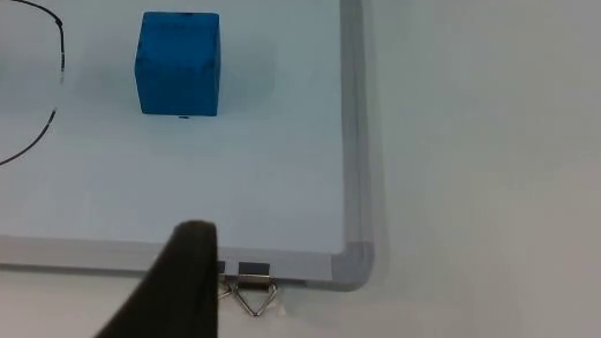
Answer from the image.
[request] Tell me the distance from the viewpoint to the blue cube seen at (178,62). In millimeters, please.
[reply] 426 mm.
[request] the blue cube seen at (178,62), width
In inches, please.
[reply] 2.0 in.
